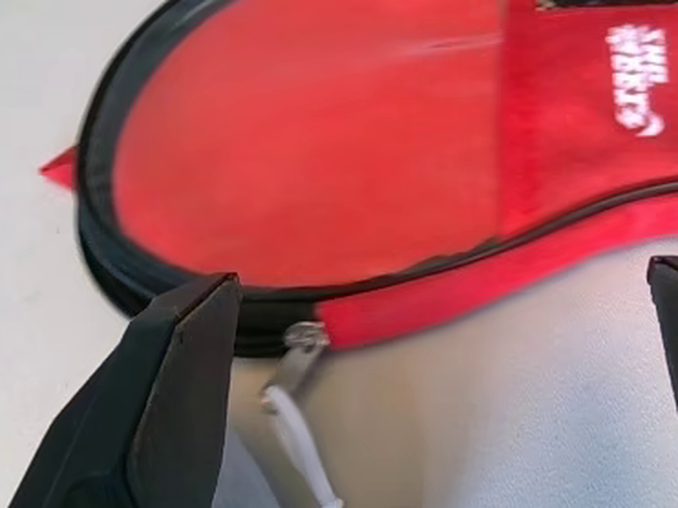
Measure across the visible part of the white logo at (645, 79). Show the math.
Real size ≈ 1.5 cm
Edges: (613, 81), (668, 78)
Size in pixels = √((668 − 613)² + (81 − 78)²) = 55 px
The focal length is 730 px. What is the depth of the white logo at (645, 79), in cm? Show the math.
Depth = focal length × real size ÷ size in pixels = 730 × 1.5 ÷ 55 = 19.9 cm
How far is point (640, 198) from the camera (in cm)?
19.2
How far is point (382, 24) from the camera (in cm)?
25.0
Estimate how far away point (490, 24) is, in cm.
23.8
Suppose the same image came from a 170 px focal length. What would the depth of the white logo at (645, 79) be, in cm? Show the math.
Depth = focal length × real size ÷ size in pixels = 170 × 1.5 ÷ 55 = 4.6 cm
